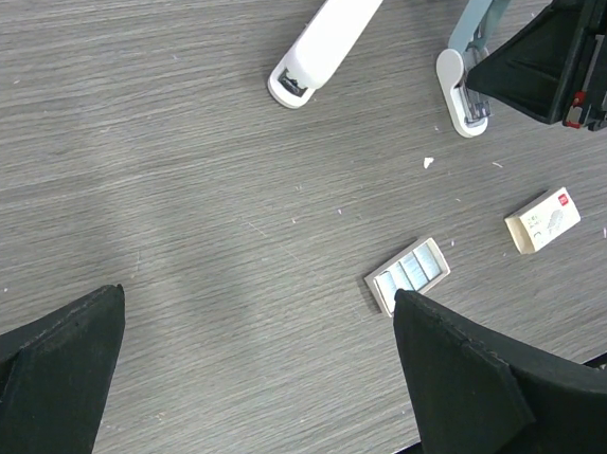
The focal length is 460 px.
(1) Determine the physical width of the small white box seen at (538, 223). I need it in cm.
Solution: About 3.3 centimeters, judging by the image.
(2) Before I go further, how long is the small white box seen at (538, 223) in cm?
Solution: Probably 5.7 centimeters.
(3) How far away does the small white box seen at (538, 223) sit from the point where this was shot in cm?
Solution: Depth: 34.7 centimeters.
